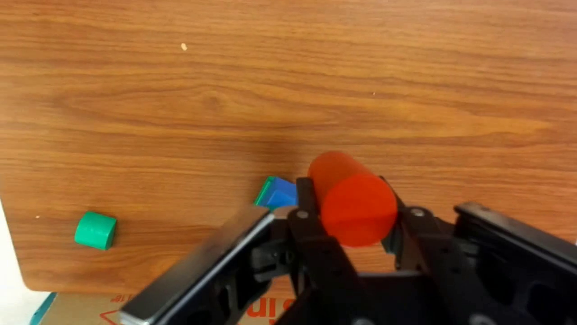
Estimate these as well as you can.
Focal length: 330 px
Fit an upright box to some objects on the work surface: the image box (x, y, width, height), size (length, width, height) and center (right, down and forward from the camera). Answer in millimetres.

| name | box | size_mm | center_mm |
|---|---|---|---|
| green block | [74, 212, 43, 38] | [31, 28, 19] | [-184, 65, 321] |

